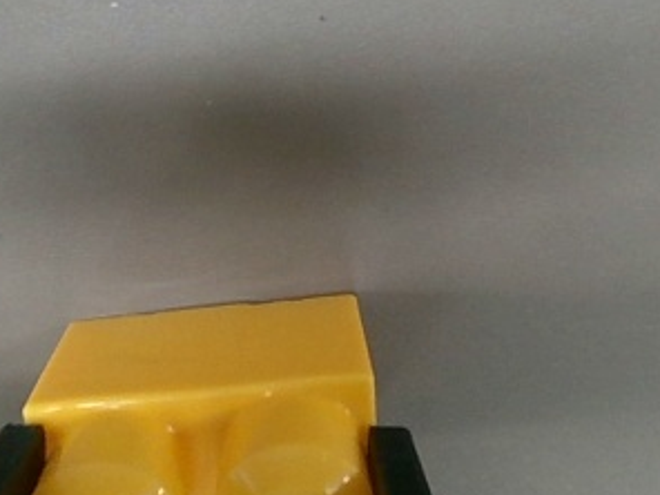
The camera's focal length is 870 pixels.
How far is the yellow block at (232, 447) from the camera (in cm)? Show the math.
Actual size ≈ 5.3 cm
Endpoints: (50, 463), (363, 437)
Size in the image = √((363 - 50)² + (463 - 437)²) = 314 px
Depth = focal length · actual size / size in the image = 870 · 5.3 / 314 = 14.7 cm
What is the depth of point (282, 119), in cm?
17.7
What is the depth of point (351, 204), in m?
0.182
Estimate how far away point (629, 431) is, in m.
0.195
